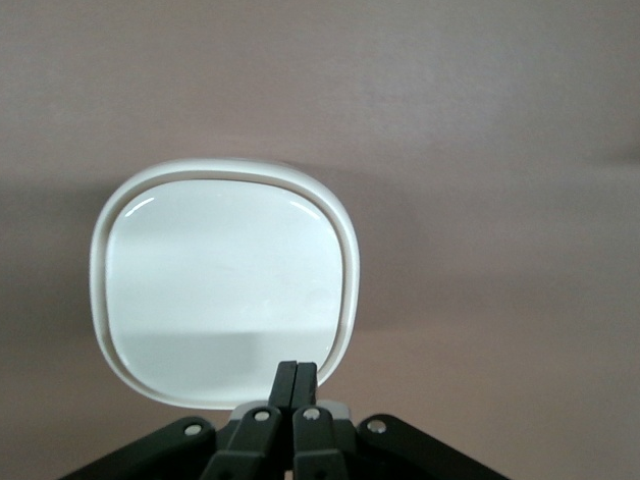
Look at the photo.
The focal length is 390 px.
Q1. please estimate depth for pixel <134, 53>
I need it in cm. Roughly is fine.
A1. 28 centimeters

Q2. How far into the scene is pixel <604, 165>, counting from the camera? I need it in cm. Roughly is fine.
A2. 33 centimeters

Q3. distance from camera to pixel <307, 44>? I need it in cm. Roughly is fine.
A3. 29 centimeters

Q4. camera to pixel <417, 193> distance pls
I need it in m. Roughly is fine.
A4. 0.32 meters

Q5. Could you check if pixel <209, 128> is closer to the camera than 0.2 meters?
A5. no

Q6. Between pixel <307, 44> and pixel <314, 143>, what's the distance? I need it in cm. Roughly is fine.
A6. 7 centimeters

